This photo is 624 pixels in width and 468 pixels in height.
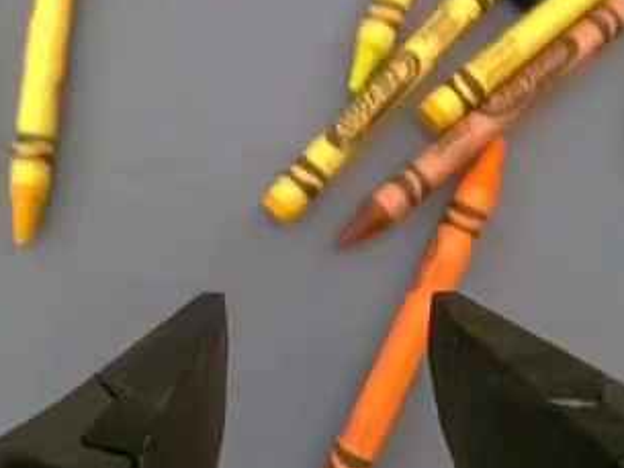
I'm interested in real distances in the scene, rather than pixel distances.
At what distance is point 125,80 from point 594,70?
4.43 inches

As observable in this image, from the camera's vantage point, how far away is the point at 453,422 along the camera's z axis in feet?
0.339

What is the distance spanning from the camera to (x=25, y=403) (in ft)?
0.484

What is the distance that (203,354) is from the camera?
0.081m

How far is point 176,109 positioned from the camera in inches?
6.07

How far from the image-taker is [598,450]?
0.212ft

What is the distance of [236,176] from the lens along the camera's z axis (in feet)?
0.506

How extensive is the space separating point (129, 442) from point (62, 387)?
0.324 feet

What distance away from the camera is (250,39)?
157 mm

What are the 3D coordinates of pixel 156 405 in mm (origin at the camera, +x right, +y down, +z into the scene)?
(-16, 17, 66)

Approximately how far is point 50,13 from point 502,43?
10.5 cm

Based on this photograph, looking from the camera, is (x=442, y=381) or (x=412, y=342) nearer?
(x=442, y=381)

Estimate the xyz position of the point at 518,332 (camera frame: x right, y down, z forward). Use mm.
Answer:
(26, 13, 87)

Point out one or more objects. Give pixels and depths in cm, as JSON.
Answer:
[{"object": "orange crayon", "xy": [408, 338], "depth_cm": 14.9}]

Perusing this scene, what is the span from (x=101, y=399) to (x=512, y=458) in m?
0.049

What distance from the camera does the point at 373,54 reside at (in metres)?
0.154

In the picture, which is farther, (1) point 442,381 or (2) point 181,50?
(2) point 181,50

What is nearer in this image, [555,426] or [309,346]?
[555,426]
